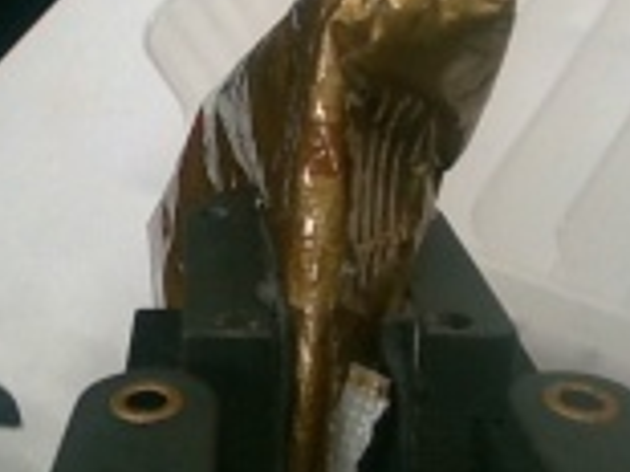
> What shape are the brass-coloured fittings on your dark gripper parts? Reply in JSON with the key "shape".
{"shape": "ring"}
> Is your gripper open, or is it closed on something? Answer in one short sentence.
It is closed on a shiny, gold-brown wrapped item.
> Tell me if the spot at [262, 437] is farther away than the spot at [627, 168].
nope
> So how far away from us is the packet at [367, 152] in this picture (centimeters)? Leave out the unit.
8.6
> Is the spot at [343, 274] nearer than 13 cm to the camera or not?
yep
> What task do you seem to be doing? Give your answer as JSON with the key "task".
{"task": "holding a shiny gold-brown packet, perhaps to pick it up or place it"}
